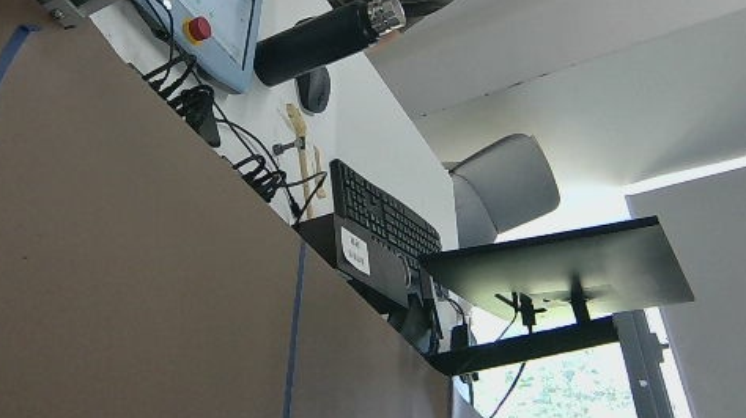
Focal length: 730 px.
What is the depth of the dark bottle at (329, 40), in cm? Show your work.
Physical size ≈ 6.5 cm
Endpoints: (319, 16), (336, 58)
Apparent size = sqrt((336 - 319)^2 + (58 - 16)^2) = 45 px
Distance from the camera = focal length * physical size / apparent size = 730 * 6.5 / 45 = 105.4 cm
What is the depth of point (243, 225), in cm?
72.5
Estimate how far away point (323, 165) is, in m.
1.18
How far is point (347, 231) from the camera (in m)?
1.02
